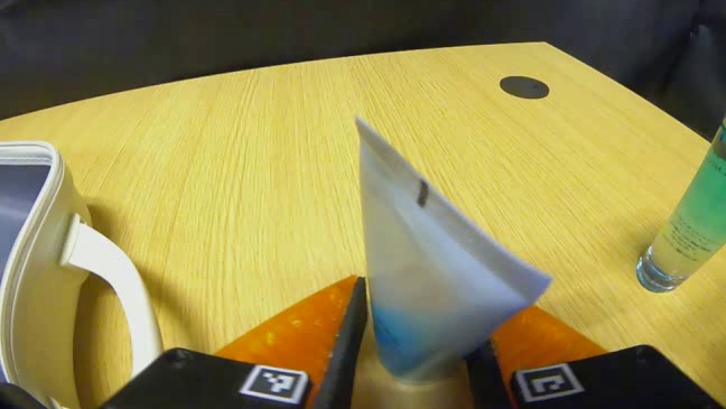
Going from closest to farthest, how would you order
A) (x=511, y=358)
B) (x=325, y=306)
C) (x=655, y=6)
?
(x=511, y=358)
(x=325, y=306)
(x=655, y=6)

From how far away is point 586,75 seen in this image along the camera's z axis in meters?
0.350

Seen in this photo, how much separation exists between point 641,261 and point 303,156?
235 millimetres

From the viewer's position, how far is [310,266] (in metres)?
0.189

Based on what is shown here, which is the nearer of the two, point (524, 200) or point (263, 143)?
point (524, 200)

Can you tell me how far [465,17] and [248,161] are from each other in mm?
340

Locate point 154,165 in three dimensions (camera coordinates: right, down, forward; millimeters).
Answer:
(-170, -26, 254)

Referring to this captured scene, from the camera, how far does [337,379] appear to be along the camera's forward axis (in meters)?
0.086

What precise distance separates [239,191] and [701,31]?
75.9cm

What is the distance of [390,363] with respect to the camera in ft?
0.442

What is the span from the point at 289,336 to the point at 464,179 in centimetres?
16.6

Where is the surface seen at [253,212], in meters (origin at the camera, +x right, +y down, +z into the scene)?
(-0.068, 0.008, 0.218)

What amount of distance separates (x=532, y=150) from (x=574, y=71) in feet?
0.719

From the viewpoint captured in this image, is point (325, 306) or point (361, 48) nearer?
point (325, 306)

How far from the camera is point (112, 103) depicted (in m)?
0.335

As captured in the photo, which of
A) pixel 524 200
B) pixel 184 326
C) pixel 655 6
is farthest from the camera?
pixel 655 6

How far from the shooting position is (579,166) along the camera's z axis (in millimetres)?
231

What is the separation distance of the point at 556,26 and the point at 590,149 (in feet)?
1.002

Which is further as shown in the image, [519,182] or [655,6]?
[655,6]

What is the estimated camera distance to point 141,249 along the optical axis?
7.75 inches

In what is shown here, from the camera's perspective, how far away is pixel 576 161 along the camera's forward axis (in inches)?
9.21

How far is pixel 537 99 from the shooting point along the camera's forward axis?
30.7 centimetres

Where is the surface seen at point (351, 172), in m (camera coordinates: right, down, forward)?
(-0.008, -0.025, 0.242)
